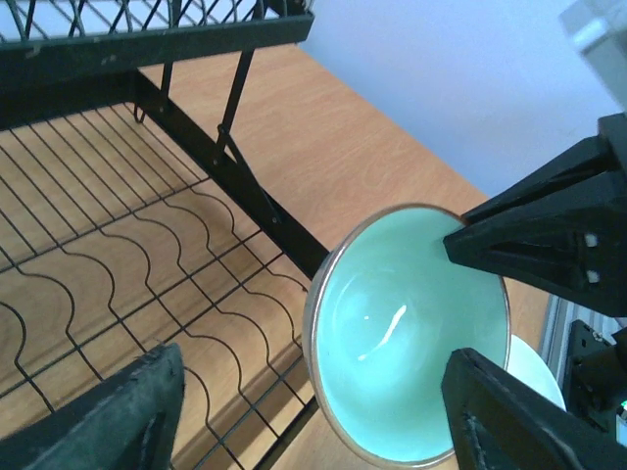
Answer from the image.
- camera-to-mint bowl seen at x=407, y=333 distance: 21.1 centimeters
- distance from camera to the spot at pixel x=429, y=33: 67.5 centimeters
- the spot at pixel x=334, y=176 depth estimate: 57.4 centimeters
